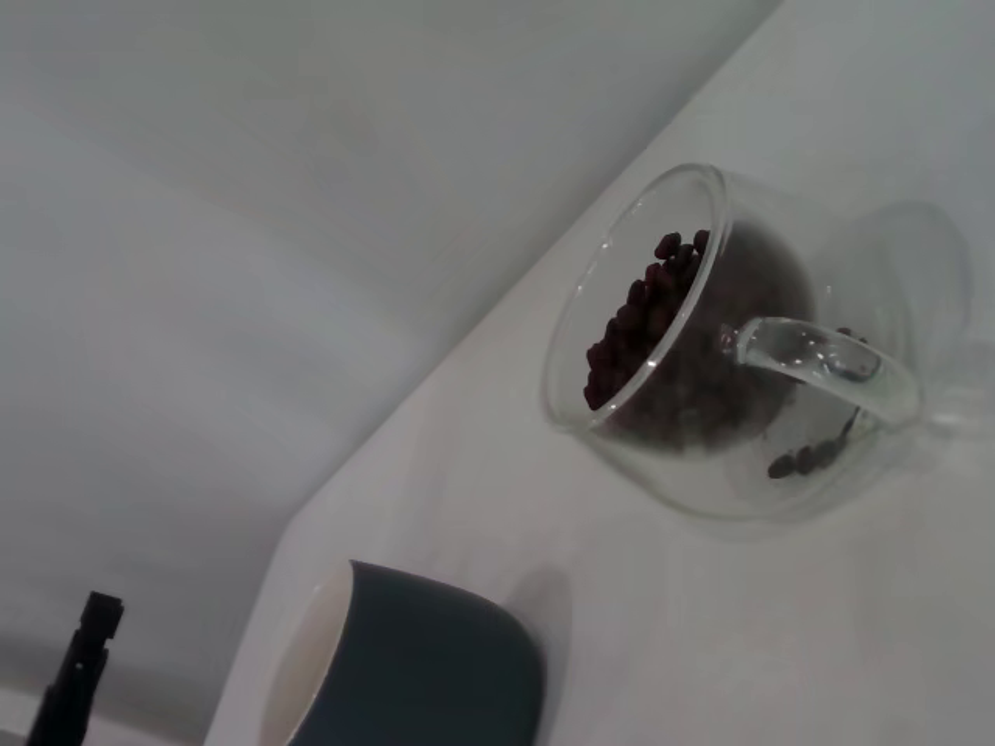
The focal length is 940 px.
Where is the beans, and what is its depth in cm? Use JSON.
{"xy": [645, 311], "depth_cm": 29.8}
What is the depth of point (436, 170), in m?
0.596
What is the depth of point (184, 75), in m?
0.565
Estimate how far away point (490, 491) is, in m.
0.515
